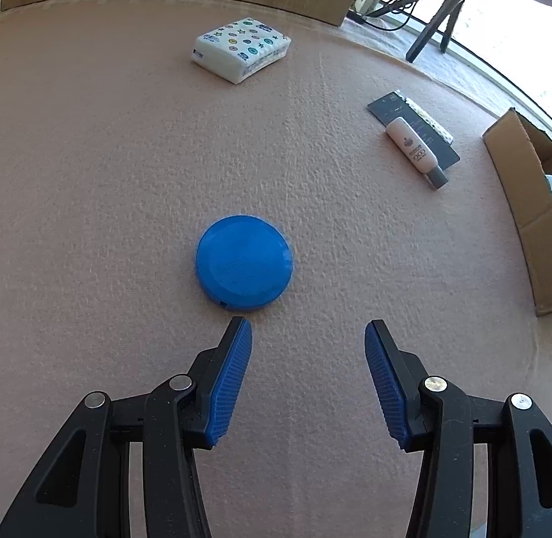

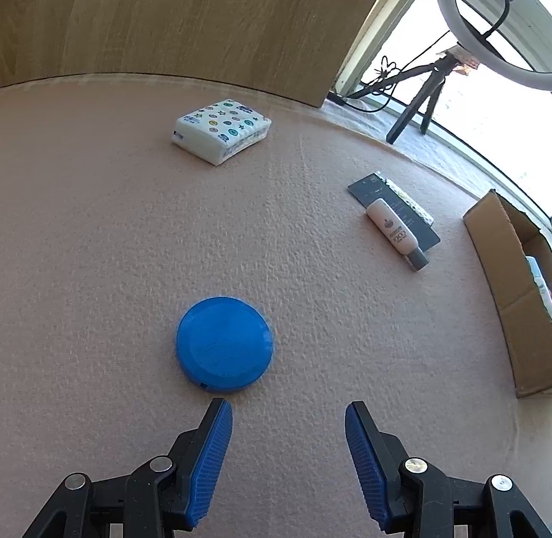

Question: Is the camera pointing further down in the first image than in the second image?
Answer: Yes

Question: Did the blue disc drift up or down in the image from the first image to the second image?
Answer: Down

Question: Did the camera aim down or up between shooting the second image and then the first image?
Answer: Down

